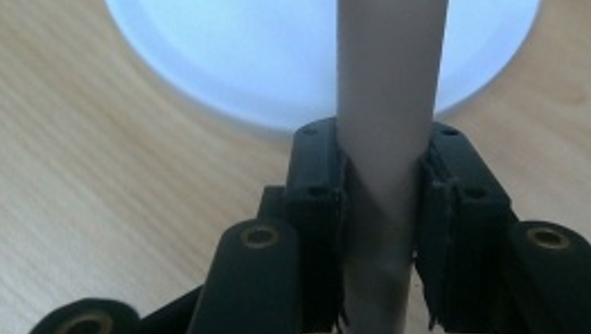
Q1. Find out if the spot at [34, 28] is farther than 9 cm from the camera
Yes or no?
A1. Yes.

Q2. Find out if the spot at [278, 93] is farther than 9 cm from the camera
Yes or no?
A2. Yes.

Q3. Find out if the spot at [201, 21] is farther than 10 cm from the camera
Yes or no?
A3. Yes.

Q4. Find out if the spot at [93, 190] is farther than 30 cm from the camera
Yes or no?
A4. No.

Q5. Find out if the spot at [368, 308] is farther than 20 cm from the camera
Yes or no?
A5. No.

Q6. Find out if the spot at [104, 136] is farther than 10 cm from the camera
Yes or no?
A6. Yes.

